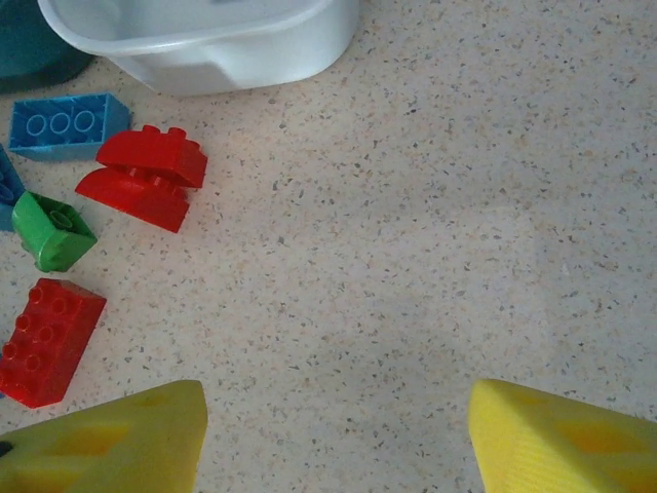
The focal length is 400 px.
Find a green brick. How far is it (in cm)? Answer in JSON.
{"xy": [55, 235], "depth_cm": 21.4}
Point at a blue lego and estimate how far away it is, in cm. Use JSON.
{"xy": [55, 128], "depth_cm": 23.4}
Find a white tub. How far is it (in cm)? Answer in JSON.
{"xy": [183, 46], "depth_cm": 17.9}
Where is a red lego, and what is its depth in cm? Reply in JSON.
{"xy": [44, 349], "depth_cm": 21.4}
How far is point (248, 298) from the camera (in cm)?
22.1
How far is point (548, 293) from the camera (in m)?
0.197
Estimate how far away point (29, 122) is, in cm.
23.6
